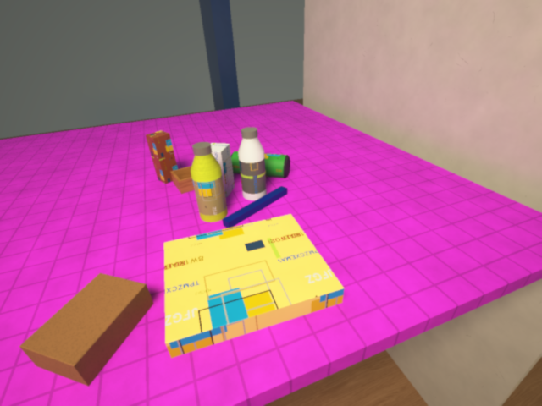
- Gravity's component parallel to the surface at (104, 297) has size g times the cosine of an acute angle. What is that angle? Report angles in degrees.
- 90°
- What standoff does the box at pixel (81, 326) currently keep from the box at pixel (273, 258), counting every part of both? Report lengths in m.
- 0.019 m
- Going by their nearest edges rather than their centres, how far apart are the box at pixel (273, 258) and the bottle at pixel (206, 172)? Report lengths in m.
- 0.065 m
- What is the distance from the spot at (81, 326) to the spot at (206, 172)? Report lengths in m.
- 0.263 m
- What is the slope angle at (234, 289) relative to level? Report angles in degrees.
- 0°
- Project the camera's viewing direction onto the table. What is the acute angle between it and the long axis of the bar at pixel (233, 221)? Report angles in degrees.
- 45°
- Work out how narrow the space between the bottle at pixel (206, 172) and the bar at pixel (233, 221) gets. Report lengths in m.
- 0.016 m
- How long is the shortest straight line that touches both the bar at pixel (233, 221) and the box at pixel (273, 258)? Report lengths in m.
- 0.034 m
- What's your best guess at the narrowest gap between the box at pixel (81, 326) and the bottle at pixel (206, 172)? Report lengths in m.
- 0.181 m
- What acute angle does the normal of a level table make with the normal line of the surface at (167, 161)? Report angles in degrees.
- 90°
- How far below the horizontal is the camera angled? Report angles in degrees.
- 32°
